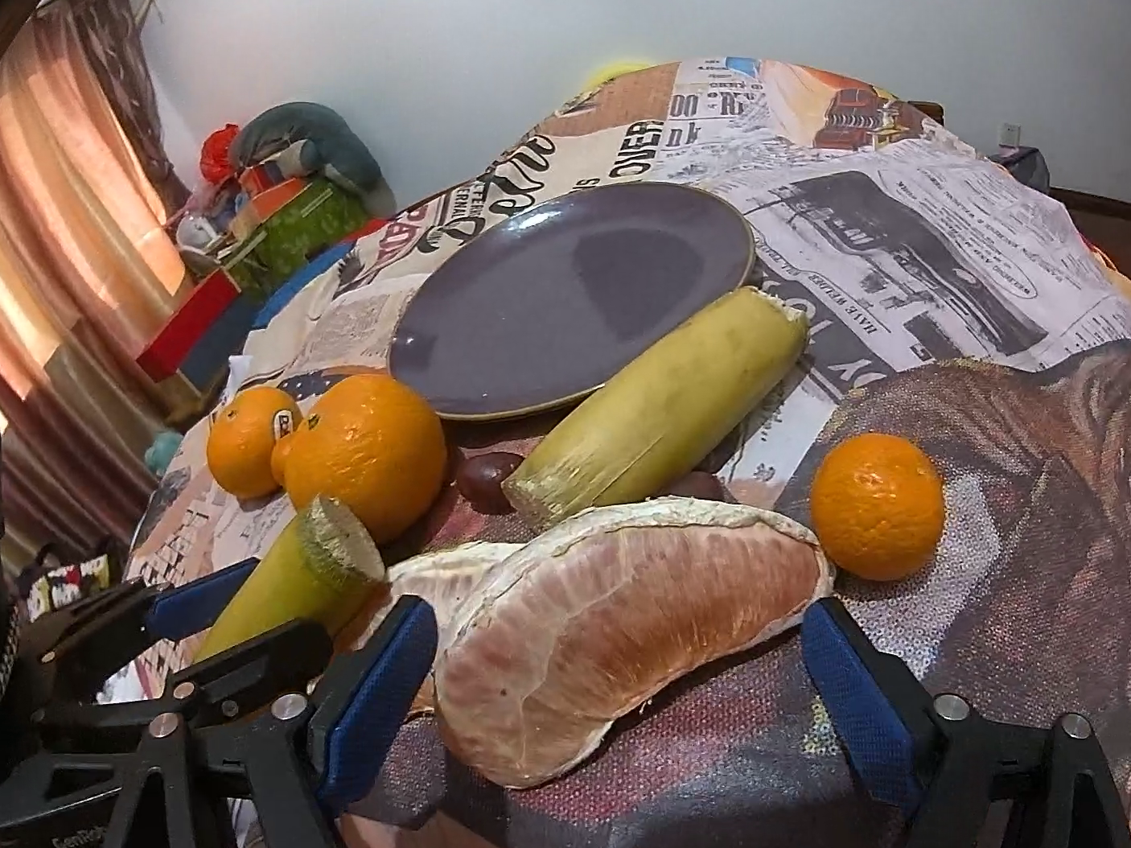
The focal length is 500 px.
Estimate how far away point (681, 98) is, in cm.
46.2
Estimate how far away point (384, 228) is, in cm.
41.0
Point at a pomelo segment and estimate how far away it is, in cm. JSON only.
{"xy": [623, 648], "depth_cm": 10.0}
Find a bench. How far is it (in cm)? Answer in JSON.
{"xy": [993, 505], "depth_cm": 11.7}
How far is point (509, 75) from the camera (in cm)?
110.0
